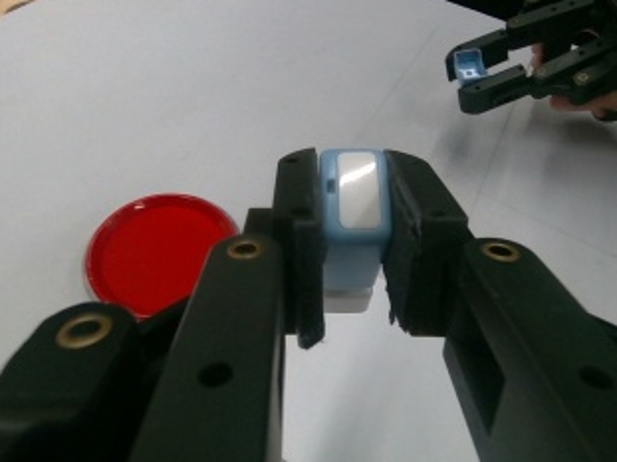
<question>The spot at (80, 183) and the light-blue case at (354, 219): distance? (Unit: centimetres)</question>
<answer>21.9</answer>
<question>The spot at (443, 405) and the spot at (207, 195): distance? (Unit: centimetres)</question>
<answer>17.5</answer>
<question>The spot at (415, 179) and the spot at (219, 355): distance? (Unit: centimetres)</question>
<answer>6.1</answer>
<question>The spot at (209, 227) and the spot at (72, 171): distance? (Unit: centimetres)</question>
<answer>10.1</answer>
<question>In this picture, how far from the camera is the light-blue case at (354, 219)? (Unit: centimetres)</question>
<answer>9.9</answer>
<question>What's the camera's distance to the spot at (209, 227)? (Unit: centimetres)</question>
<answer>23.3</answer>
